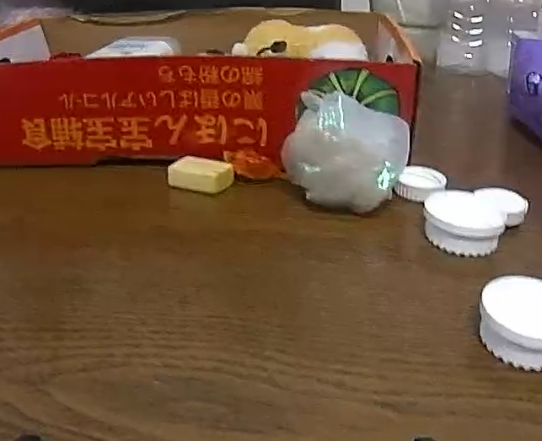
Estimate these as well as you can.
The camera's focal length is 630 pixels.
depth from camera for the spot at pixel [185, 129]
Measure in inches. 14.0
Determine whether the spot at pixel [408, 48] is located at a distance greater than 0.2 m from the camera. Yes
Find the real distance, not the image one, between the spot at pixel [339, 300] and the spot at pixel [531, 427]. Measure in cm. 9.3
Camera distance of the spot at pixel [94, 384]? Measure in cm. 19.9
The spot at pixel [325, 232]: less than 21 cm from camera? No
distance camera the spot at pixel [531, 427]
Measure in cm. 18.2
